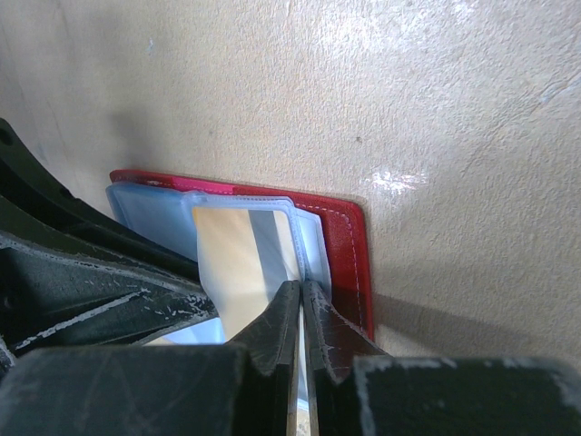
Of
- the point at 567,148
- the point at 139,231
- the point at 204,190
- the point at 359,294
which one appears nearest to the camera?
the point at 567,148

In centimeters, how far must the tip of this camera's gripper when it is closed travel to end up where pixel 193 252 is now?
6.8

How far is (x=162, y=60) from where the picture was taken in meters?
0.161

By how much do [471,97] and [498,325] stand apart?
0.063 metres

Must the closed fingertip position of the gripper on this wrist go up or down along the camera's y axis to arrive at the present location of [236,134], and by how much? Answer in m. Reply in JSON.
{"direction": "up", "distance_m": 0.059}

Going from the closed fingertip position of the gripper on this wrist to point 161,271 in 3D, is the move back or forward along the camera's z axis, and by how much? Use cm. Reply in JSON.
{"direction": "forward", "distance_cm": 2.4}

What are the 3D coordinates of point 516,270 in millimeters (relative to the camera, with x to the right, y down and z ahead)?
(58, 14, 99)

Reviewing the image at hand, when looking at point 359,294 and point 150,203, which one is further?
point 150,203

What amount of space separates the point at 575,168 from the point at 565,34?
0.090 feet

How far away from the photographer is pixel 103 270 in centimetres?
15.5

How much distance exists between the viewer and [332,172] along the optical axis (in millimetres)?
126

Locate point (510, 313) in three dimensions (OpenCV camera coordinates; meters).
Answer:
(0.060, 0.026, 0.104)

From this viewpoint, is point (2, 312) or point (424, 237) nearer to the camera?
point (424, 237)

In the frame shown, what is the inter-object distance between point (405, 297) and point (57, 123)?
242 mm

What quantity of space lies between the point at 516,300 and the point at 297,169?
7.7 cm

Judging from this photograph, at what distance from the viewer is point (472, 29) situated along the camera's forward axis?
8.5 cm

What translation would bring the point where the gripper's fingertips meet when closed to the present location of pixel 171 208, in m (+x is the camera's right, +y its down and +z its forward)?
(-0.061, -0.033, 0.041)

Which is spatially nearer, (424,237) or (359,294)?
(424,237)

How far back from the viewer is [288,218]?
144 millimetres

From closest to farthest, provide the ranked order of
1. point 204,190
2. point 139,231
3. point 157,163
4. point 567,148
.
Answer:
1. point 567,148
2. point 204,190
3. point 157,163
4. point 139,231

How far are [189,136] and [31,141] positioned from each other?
0.669 ft

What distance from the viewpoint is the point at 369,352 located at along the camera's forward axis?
83 millimetres

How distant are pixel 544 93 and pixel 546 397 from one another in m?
0.073

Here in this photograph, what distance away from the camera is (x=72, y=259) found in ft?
0.490

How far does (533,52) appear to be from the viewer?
7.9 cm

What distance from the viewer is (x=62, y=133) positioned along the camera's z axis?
0.257 m

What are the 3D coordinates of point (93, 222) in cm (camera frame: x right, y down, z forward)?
(-8.5, 0.2, 17.3)
